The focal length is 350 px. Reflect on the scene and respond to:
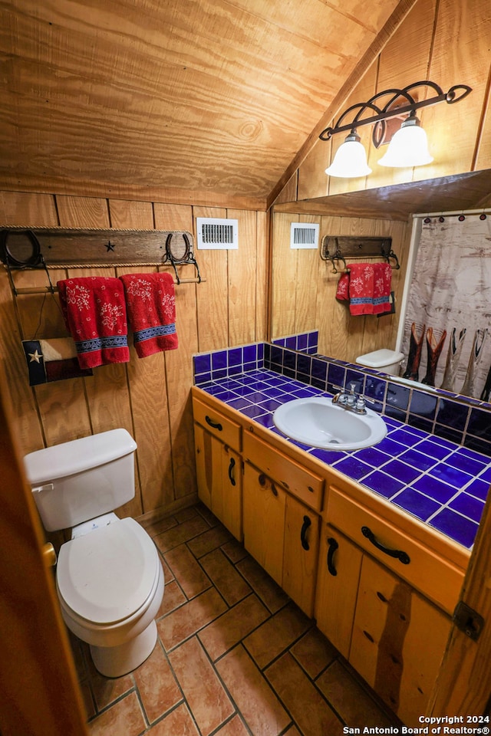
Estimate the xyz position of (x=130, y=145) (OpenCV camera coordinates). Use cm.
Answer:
(-44, -85, 132)

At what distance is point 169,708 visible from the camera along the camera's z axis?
123 cm

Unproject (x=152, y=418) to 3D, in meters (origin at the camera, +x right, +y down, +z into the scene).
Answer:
(-0.50, 0.27, 1.86)

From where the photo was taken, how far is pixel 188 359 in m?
1.90

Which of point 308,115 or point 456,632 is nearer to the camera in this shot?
point 456,632

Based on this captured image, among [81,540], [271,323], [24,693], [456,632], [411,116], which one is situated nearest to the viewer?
[24,693]

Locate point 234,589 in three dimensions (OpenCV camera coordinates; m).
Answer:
(-0.05, 1.06, 1.65)

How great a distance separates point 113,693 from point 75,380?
1.22m

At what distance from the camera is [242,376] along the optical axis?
2.09 m

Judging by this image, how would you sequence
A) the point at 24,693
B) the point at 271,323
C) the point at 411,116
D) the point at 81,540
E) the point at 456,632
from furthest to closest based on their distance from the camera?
the point at 271,323
the point at 81,540
the point at 411,116
the point at 456,632
the point at 24,693

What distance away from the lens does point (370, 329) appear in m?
1.65

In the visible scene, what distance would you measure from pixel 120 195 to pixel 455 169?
1289mm

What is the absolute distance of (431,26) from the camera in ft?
3.63

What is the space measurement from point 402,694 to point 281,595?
66 cm

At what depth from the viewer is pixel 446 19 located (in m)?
1.07

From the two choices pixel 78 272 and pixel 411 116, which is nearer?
pixel 411 116

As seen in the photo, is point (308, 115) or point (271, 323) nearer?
point (308, 115)

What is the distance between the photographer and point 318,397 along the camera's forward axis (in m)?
1.71

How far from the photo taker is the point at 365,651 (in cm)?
115

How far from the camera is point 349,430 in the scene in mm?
1542

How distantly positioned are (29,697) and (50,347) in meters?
1.31

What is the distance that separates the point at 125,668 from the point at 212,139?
211 centimetres

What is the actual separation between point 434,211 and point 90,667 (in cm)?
221
